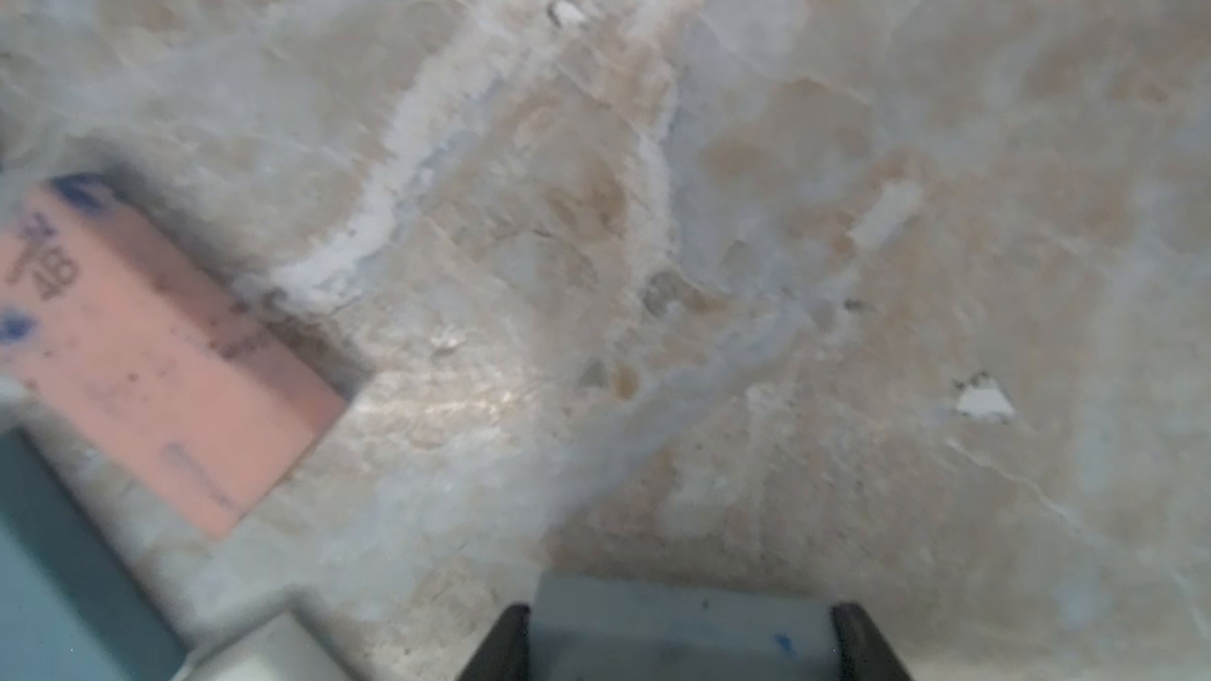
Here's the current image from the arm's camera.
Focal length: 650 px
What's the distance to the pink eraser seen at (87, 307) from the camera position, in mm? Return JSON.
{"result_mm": 83}
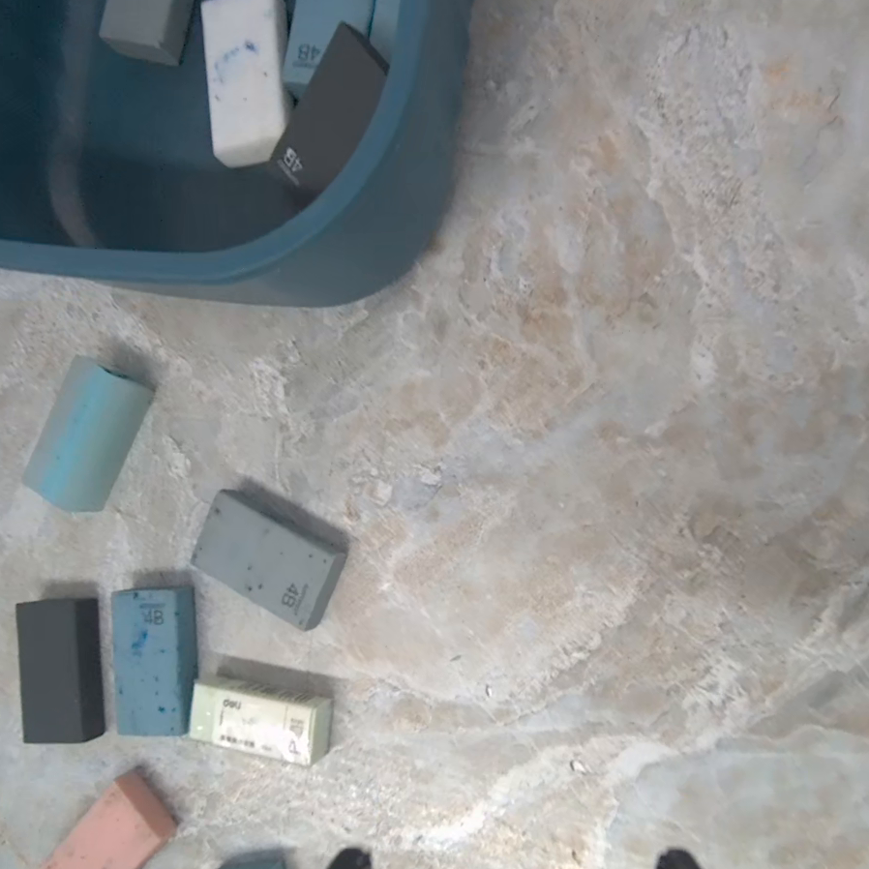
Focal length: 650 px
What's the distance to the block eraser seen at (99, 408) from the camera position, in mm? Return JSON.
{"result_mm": 210}
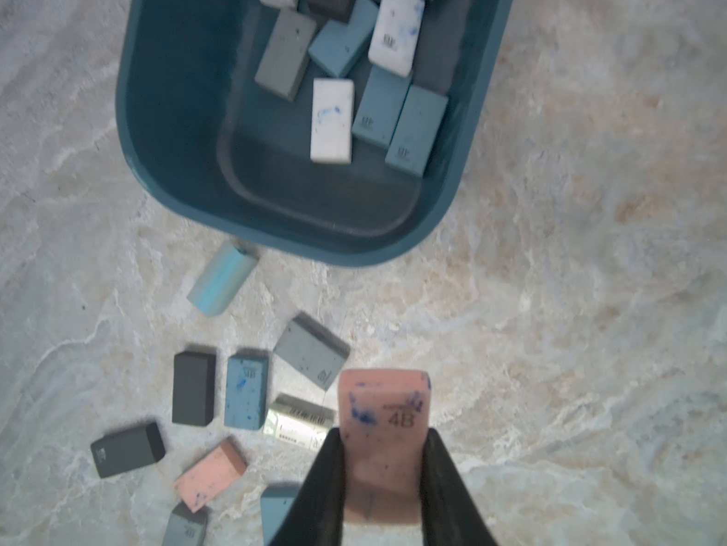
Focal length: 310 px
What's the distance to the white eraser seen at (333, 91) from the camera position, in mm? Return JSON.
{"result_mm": 187}
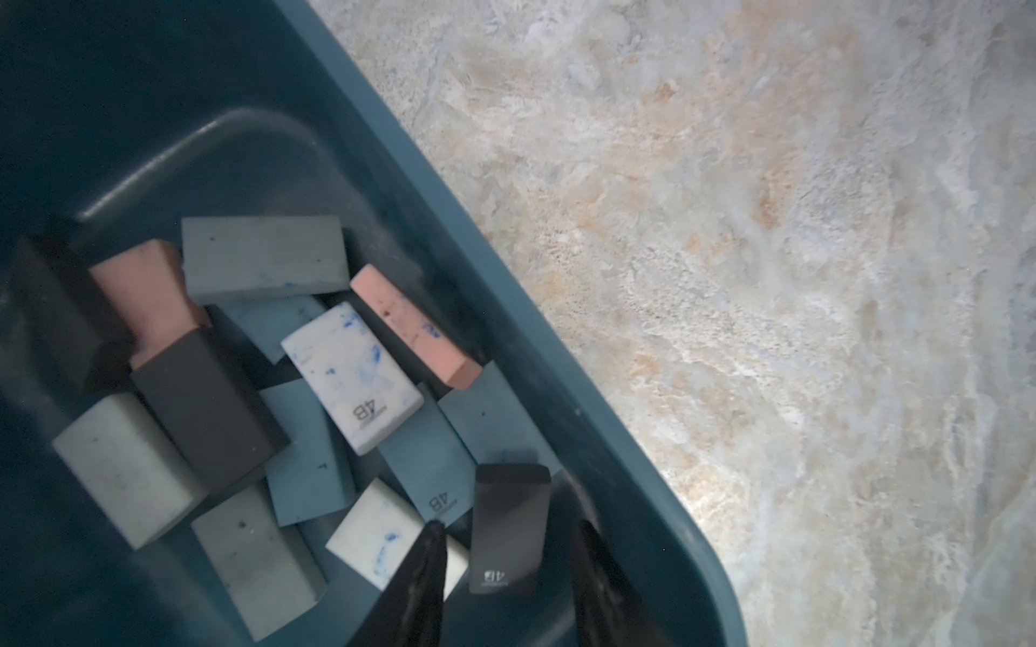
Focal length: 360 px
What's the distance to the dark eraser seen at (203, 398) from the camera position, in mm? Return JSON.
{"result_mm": 111}
